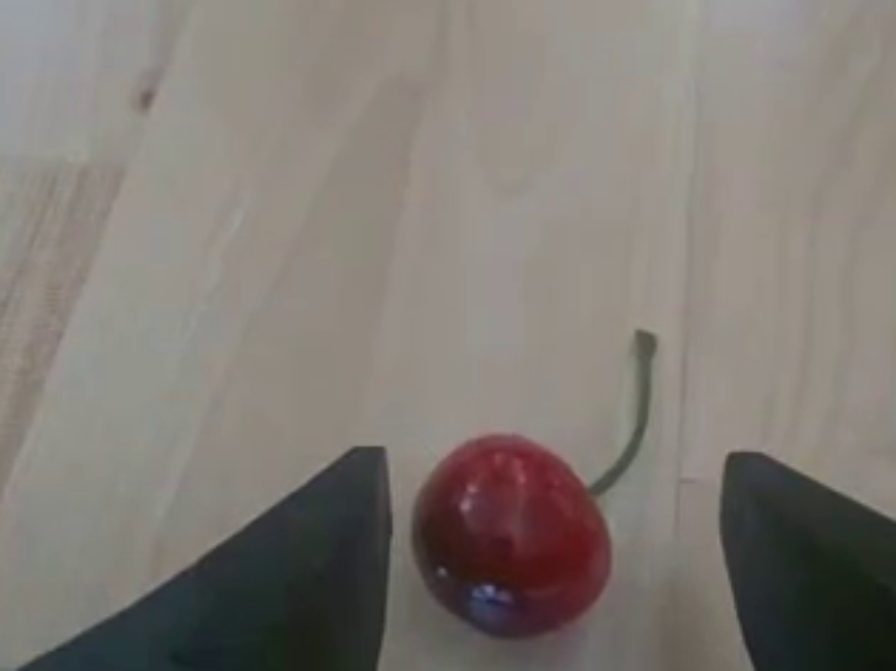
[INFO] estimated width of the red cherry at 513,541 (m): 0.024
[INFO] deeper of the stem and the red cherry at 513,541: stem
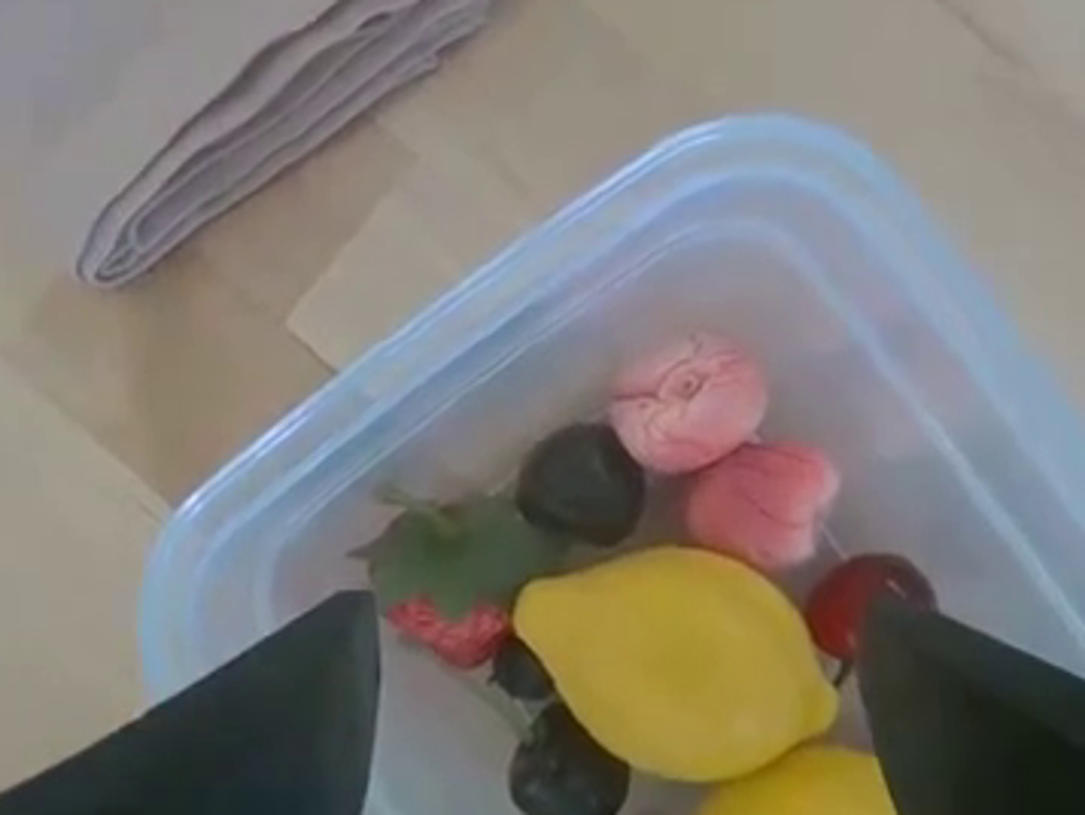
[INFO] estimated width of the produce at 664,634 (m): 0.042
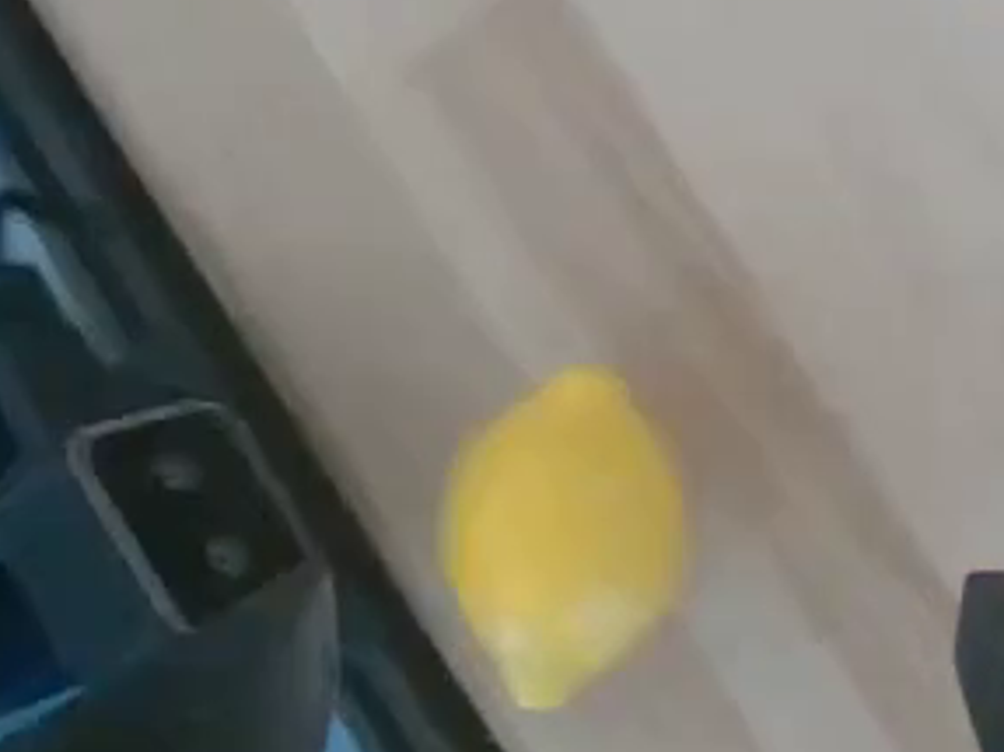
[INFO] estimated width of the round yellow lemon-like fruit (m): 0.043
